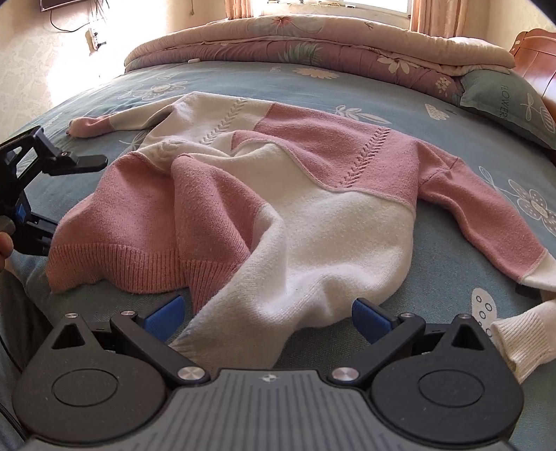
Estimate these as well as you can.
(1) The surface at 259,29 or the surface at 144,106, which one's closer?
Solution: surface at 144,106
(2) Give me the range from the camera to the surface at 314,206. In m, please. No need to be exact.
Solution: 0.25
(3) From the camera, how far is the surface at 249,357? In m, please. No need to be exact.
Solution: 0.13
